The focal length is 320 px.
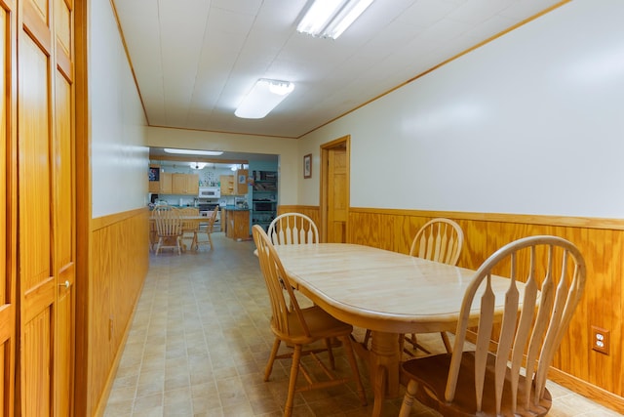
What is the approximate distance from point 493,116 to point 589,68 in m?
0.59

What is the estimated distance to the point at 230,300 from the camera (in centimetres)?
327

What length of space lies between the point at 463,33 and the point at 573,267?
1675mm

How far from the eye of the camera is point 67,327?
1215 mm

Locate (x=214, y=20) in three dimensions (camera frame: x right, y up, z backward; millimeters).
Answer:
(-646, 1241, -2107)

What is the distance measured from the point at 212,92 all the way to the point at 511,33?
2.80m

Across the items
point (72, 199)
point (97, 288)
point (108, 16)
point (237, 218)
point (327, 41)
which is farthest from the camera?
point (237, 218)

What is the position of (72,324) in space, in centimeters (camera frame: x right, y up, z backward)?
(-94, -46, -126)

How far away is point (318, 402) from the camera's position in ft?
5.40

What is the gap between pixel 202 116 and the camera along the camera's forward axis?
4504mm

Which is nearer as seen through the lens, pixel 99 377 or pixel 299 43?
pixel 99 377

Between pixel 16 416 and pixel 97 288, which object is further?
pixel 97 288

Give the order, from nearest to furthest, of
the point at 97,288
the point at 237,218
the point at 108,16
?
1. the point at 97,288
2. the point at 108,16
3. the point at 237,218

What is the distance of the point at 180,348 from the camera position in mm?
2227

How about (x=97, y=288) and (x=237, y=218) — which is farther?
(x=237, y=218)

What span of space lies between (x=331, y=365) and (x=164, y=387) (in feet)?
3.12

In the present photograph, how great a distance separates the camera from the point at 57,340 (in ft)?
3.51

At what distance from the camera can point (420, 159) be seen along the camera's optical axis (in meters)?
3.00

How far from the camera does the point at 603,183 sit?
172 centimetres

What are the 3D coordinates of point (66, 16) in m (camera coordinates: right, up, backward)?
(-0.93, 0.73, -1.21)

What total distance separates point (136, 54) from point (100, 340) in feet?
7.23

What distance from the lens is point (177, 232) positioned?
5.82 meters

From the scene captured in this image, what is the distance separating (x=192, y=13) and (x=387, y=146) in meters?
2.22
